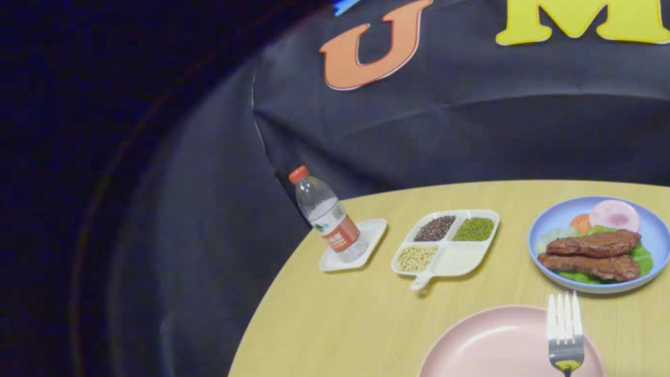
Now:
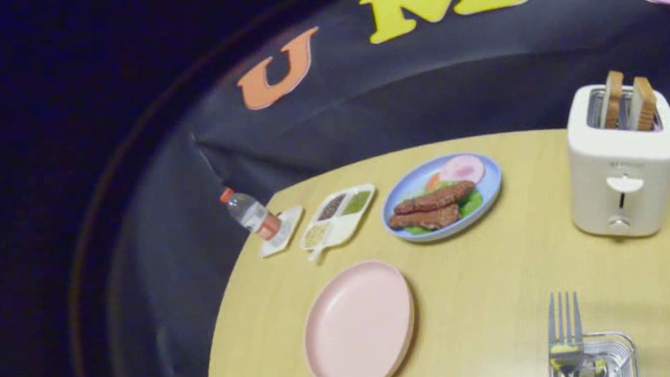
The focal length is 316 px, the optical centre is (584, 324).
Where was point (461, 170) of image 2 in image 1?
[614, 216]
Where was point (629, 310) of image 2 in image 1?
out of view
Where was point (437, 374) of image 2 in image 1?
out of view
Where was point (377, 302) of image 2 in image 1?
[533, 359]
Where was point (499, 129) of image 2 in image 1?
[622, 179]
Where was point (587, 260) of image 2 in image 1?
out of view
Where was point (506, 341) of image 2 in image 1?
out of view
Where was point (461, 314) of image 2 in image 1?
out of view
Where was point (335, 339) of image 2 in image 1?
out of view
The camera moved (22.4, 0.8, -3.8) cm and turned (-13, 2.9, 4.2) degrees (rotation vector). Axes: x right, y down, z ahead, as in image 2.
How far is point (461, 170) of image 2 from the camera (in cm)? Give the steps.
Same point in image 1: (614, 216)
Lens distortion: too large to triangulate
Depth ≈ 45.9 cm
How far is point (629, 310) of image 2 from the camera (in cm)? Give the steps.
Same point in image 1: out of view, so can't triangulate
Depth ≈ 39.1 cm
